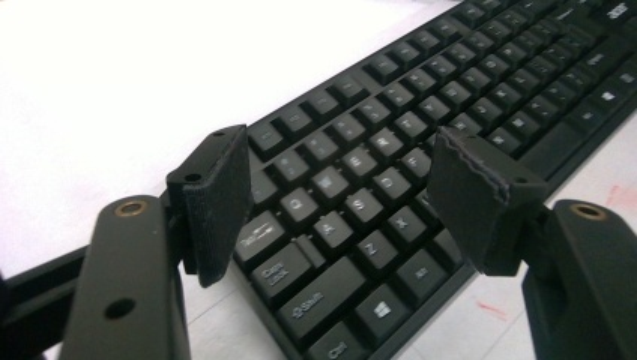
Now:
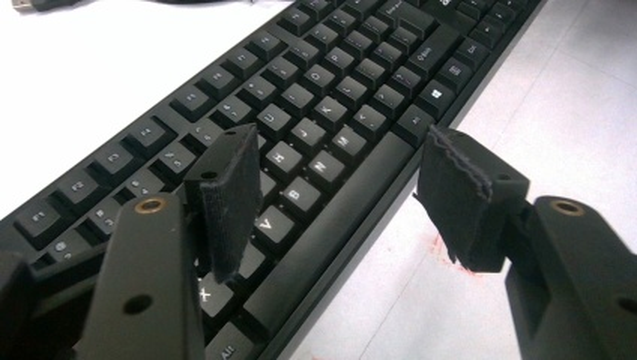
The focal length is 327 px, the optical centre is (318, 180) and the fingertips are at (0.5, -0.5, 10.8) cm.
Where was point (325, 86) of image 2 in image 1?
[499, 74]
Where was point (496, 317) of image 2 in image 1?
out of view
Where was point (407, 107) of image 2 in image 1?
[578, 103]
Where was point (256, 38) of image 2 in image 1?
[436, 24]
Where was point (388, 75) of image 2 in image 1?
[557, 74]
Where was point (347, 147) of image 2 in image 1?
[521, 128]
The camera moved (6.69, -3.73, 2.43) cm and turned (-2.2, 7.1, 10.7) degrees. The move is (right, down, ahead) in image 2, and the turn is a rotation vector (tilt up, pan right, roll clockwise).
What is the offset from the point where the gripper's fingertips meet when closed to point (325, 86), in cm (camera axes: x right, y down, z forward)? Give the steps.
Same point in image 1: (499, 74)
Lens distortion: small
Without the rotation = (499, 74) rotated by (2.2, -7.1, -10.7) degrees = (429, 39)
Parallax in x = 429 - 325 = 104 px
Pixels from centre = 429 - 318 = 111 px
Depth = (focal length * move right - pixels from centre * move ahead) / parallax = (327 * 6.69 - 111 * 2.43) / 104 = (2187.63 - 269.73) / 104 = 1917.9 / 104 = 18.4 cm
Right of the camera = (x - centre x) * depth / focal length = (325 - 318) * 18.4 / 327 = 0.4 cm
Down from the camera = (y - centre y) * depth / focal length = (86 - 180) * 18.4 / 327 = -5.3 cm
From the fingertips = (right, down, depth) - fingertips = (0.4, -5.3, 18.4) - (0.5, -0.5, 10.8) = (-0.1, -4.8, 7.6) cm
Between the fingers? no
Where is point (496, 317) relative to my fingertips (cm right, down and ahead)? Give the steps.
Same point in image 1: out of view, so can't triangulate
Estimated depth: about 14.9 cm
Right of the camera = (x - centre x) * depth / focal length = (496 - 318) * 14.9 / 327 = 8.1 cm
Down from the camera = (y - centre y) * depth / focal length = (317 - 180) * 14.9 / 327 = 6.2 cm
From the fingertips = (right, down, depth) - fingertips = (8.1, 6.2, 14.9) - (0.5, -0.5, 10.8) = (7.6, 6.7, 4.1) cm
Between the fingers? no
